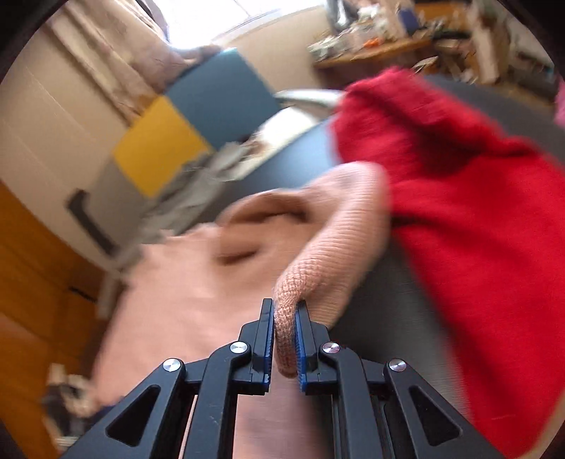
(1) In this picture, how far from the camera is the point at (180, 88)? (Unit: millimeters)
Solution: 677 mm
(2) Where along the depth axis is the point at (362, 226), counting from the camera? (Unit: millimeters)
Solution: 139 mm
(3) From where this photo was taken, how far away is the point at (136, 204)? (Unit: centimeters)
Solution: 87.5 cm
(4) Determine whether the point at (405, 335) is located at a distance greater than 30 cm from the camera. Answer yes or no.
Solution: No
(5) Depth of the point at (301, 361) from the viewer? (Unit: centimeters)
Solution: 7.4 cm
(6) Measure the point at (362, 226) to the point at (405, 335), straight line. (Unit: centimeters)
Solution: 9.0 cm
